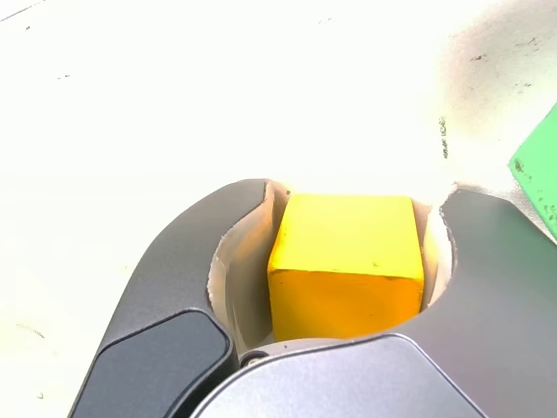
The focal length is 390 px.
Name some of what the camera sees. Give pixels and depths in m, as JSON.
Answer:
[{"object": "yellow cube", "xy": [347, 252], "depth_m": 0.106}]

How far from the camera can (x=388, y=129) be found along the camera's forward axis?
11.9 cm

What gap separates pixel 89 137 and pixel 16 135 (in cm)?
3.2

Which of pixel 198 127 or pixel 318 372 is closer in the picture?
pixel 318 372

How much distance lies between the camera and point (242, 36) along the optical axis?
0.369 feet

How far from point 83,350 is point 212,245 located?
176 millimetres

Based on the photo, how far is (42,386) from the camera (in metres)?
0.250

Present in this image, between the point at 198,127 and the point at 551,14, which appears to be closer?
the point at 551,14

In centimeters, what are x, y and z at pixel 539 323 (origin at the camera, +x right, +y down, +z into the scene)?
(4.1, 1.8, 6.2)

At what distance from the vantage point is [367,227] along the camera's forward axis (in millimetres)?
113

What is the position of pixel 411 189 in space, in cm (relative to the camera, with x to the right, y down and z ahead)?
(4.3, -0.6, 12.8)

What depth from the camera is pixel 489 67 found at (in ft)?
0.346

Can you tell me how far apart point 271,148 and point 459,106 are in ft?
0.187

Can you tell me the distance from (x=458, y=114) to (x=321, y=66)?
4.1 centimetres

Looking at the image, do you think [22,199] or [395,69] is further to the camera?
[22,199]

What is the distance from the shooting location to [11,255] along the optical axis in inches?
7.22

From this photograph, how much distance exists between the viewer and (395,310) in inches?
4.04

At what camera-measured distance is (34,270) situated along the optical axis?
0.186 m
